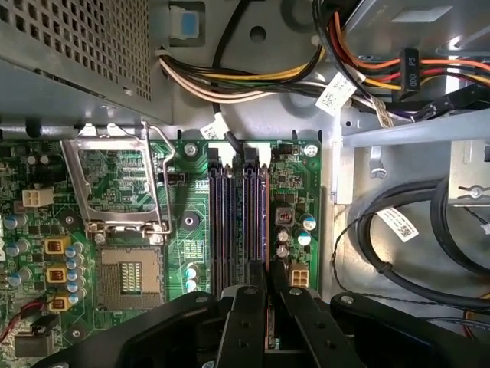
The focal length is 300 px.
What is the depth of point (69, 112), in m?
0.129
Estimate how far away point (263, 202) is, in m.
0.165
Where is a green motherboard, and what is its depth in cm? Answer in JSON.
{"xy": [191, 222], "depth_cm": 18.6}
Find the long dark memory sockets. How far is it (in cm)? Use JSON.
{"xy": [229, 215], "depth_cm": 17.3}
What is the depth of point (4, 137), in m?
0.188
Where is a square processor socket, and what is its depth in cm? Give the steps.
Location: (125, 279)
Edge pixels: (98, 279), (162, 277)
Span in the image = sqrt((162 - 98)^2 + (279 - 277)^2) = 64 px
True span ≈ 4.0 cm
Distance from the camera = focal length * true span / span in the image = 300 * 4.0 / 64 = 18.8 cm
